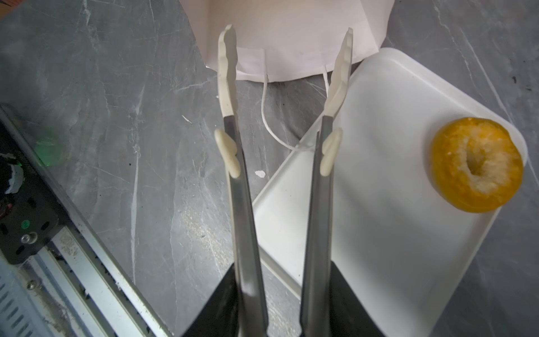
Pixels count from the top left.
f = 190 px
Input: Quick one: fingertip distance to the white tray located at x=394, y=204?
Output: Roughly 18.9 centimetres
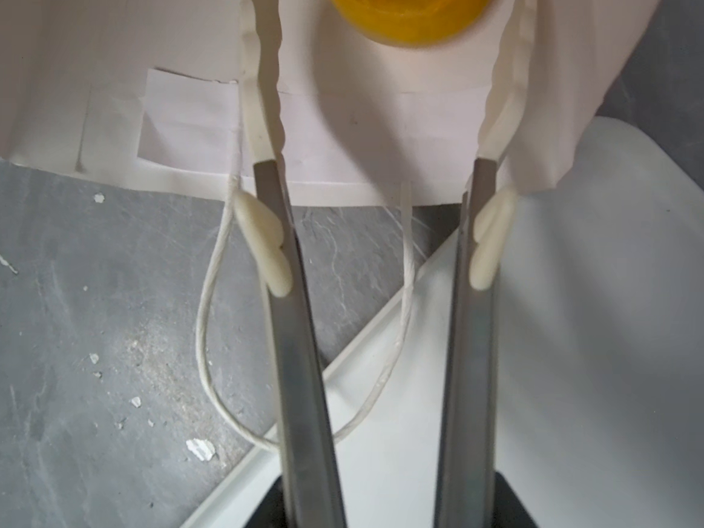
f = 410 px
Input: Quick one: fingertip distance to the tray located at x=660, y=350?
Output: Roughly 15.6 centimetres
